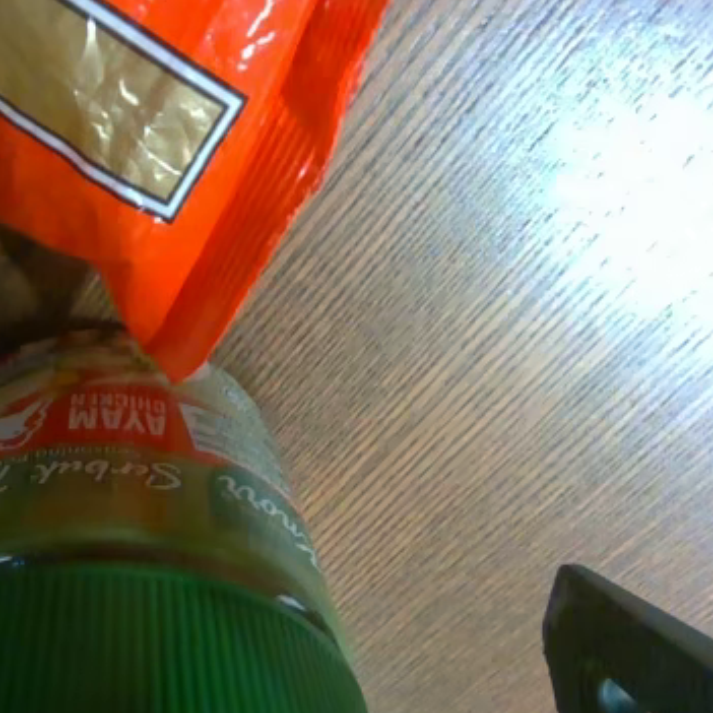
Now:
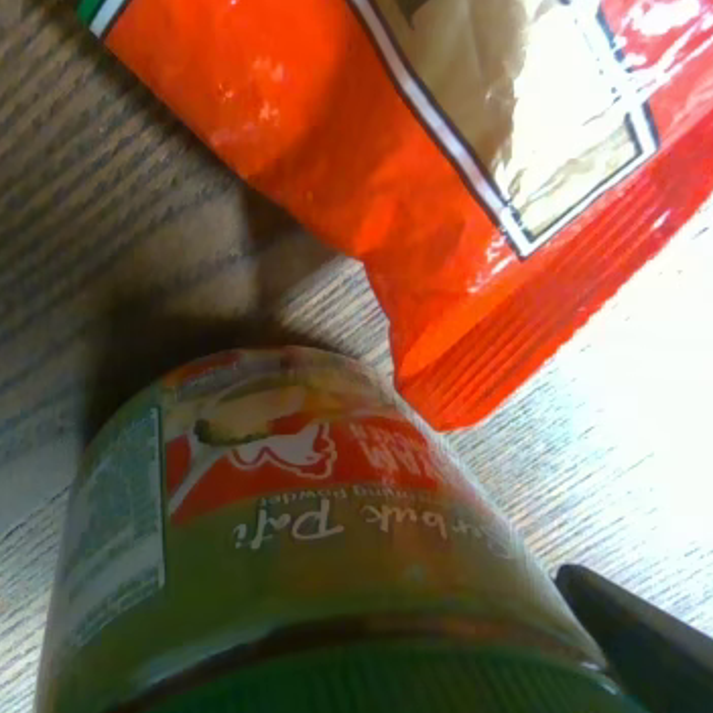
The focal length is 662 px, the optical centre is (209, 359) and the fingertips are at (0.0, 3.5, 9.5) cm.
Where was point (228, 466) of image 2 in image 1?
out of view
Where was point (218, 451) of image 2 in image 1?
out of view
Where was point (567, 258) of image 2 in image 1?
[238, 207]
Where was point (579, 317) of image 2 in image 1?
[266, 251]
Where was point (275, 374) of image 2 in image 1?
[37, 362]
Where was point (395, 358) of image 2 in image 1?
[127, 325]
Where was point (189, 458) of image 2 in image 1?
out of view
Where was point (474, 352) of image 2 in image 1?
[189, 304]
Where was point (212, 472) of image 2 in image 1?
out of view
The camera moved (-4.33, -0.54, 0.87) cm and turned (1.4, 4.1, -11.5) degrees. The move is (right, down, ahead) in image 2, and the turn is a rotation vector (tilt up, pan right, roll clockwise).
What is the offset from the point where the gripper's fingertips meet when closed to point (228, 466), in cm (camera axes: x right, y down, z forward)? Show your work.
In image 1: out of view, so can't triangulate
Estimated depth ≈ 7.5 cm
Right of the camera = (x - centre x) × depth / focal length = (228 - 209) × 7.5 / 662 = 0.2 cm
Down from the camera = (y - centre y) × depth / focal length = (466 - 359) × 7.5 / 662 = 1.2 cm
From the fingertips = (right, down, depth) - fingertips = (0.2, 1.2, 7.5) - (0.0, 3.5, 9.5) = (0.2, -2.3, -2.0) cm
Would the fingertips close on that exact spot? no
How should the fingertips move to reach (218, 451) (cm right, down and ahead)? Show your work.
In image 1: out of view, so can't triangulate
Estimated depth ≈ 7.8 cm
Right of the camera = (x - centre x) × depth / focal length = (218 - 209) × 7.8 / 662 = 0.1 cm
Down from the camera = (y - centre y) × depth / focal length = (451 - 359) × 7.8 / 662 = 1.1 cm
From the fingertips = (right, down, depth) - fingertips = (0.1, 1.1, 7.8) - (0.0, 3.5, 9.5) = (0.1, -2.4, -1.7) cm
Would the fingertips close on that exact spot? no
